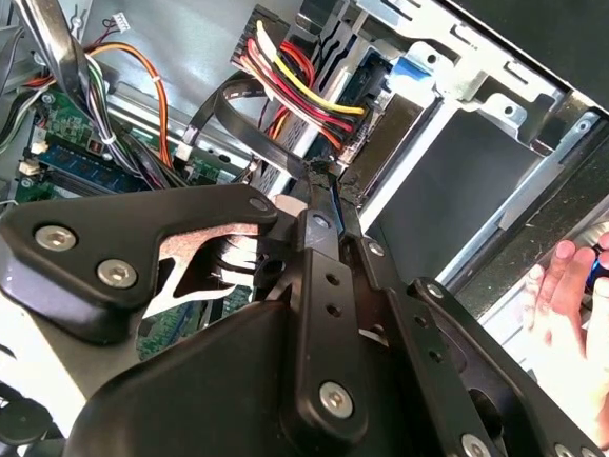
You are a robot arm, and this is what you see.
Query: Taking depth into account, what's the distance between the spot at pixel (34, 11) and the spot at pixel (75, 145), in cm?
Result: 15.4 cm
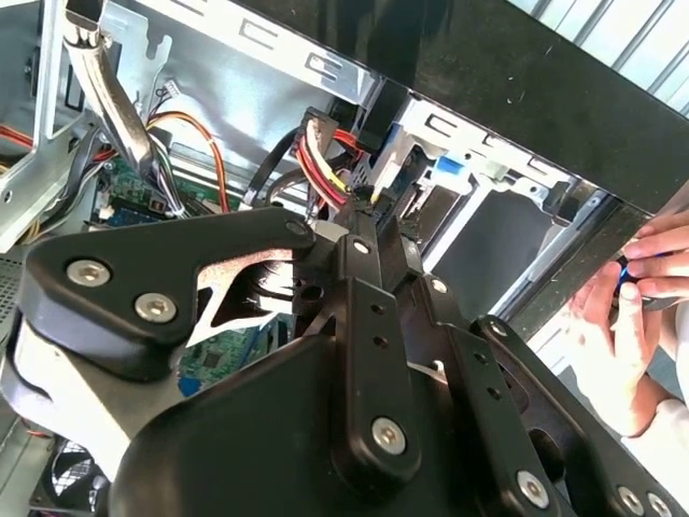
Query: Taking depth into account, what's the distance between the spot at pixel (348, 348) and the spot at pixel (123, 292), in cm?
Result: 3.9 cm
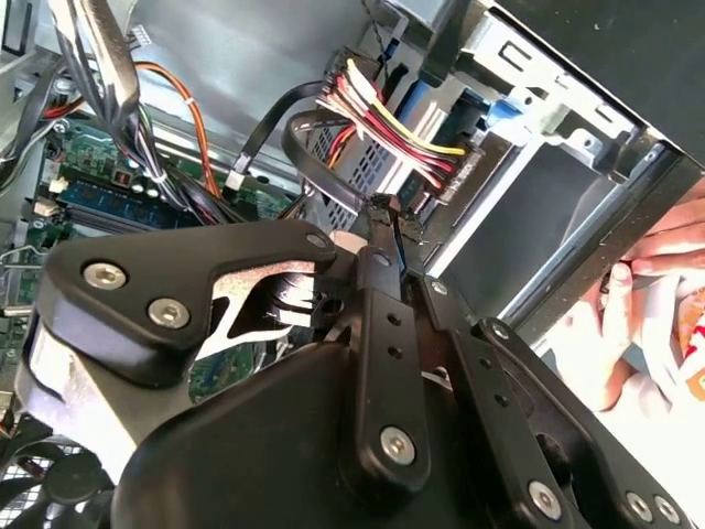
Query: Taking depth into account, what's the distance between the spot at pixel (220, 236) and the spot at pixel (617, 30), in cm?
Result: 13.2 cm
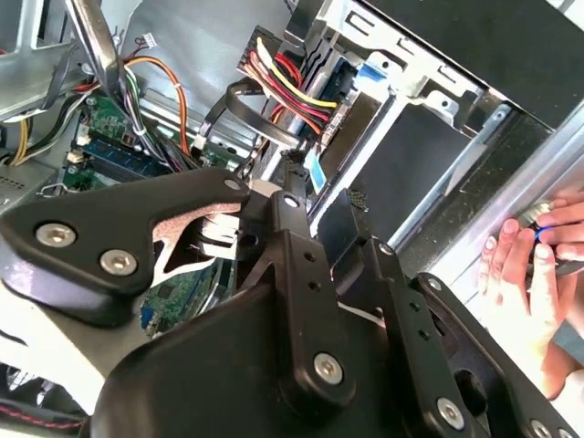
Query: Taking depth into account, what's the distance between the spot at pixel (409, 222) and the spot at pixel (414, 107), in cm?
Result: 13.9 cm
